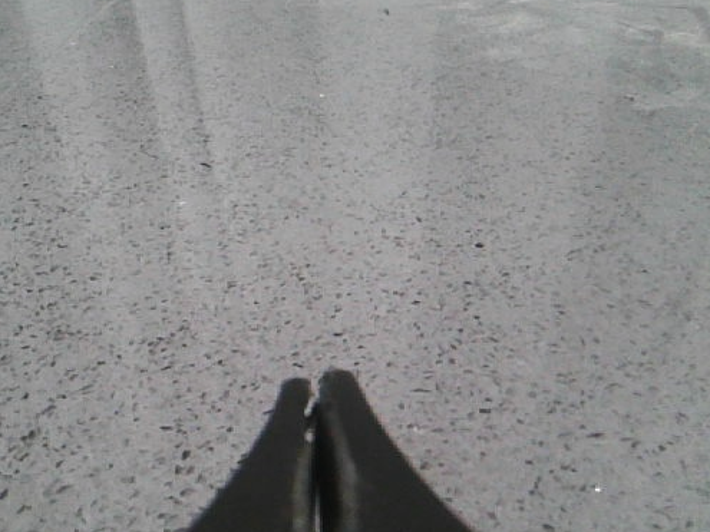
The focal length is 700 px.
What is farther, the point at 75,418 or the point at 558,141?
the point at 558,141

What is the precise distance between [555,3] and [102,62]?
334mm

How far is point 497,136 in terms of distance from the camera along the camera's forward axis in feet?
1.12

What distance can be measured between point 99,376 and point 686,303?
0.19 meters

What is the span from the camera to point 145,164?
30.9 cm

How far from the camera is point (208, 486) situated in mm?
173

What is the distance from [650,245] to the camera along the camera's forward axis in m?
0.27

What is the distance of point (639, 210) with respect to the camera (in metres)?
0.29

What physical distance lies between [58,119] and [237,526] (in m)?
0.32

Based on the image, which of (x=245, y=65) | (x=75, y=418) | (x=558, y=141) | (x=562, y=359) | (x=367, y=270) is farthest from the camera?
(x=245, y=65)

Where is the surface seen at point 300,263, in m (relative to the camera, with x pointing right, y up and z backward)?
(-0.019, 0.001, -0.251)

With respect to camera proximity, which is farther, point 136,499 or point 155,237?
point 155,237

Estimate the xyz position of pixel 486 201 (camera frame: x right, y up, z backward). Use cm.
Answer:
(5.4, 2.6, -29.0)

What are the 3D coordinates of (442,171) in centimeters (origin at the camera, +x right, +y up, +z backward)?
(3.8, 4.2, -31.1)

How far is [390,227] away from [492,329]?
6.5 cm

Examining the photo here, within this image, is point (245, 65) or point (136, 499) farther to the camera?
point (245, 65)

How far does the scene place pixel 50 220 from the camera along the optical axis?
0.880 feet

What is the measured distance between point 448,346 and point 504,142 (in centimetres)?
15.1

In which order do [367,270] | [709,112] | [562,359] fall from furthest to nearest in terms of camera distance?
[709,112] → [367,270] → [562,359]

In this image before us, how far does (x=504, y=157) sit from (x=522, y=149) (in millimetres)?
12

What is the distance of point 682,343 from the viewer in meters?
0.22

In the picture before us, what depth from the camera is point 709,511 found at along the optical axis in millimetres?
175

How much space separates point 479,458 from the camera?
0.602ft
